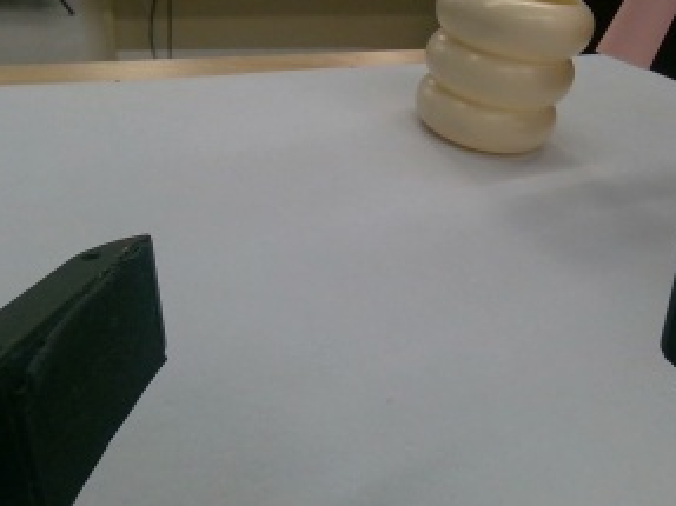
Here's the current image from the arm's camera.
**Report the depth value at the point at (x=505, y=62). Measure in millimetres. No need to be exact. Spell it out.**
three hundred twelve millimetres

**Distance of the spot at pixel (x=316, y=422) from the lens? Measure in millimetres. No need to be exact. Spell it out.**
one hundred sixty-nine millimetres

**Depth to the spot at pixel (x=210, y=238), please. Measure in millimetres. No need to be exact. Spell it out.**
two hundred thirty-nine millimetres

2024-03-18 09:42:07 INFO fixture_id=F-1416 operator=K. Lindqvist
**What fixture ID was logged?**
F-1416

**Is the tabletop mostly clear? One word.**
Yes

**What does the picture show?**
A glossy cream-colored object with stacked rounded rings stands on a white surface, with dark gripper fingers at the left and right edges.

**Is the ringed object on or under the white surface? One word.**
On

